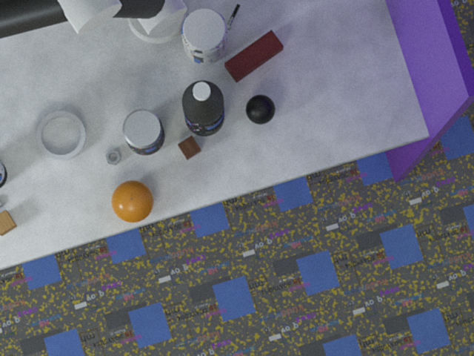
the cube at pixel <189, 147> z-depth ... 3.1 metres.
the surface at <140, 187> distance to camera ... 3.1 metres.
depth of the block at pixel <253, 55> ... 3.1 metres.
